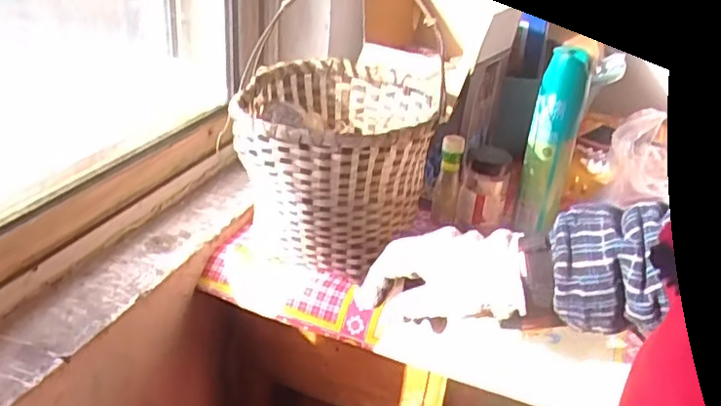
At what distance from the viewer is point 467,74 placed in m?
0.867

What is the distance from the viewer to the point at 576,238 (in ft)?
1.633

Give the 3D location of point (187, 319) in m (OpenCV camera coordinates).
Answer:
(-0.232, 0.156, 0.870)

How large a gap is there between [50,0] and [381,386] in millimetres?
663

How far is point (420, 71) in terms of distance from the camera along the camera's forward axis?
2.869 feet

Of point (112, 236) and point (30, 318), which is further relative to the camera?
point (112, 236)

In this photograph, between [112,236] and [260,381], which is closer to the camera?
[112,236]

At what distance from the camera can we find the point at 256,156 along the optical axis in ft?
2.378

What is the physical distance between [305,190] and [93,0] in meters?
0.368

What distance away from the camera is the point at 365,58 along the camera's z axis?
0.895m

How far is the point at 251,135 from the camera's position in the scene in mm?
706

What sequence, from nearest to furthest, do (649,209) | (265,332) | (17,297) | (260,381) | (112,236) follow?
(649,209) → (17,297) → (112,236) → (265,332) → (260,381)

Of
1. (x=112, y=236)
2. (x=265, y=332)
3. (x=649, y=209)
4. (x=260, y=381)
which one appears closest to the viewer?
(x=649, y=209)

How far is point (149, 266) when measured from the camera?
788 millimetres

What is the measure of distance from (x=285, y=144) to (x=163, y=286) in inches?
9.47

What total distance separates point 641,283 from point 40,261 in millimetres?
621

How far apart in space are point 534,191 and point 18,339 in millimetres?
661

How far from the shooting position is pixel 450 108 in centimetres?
85.6

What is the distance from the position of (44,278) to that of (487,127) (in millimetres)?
657

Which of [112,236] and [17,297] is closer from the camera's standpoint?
[17,297]

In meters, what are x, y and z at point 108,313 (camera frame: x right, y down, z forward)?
(-0.276, 0.121, 0.710)

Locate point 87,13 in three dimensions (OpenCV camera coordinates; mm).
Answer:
(-352, -244, 833)

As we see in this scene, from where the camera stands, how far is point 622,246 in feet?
1.585
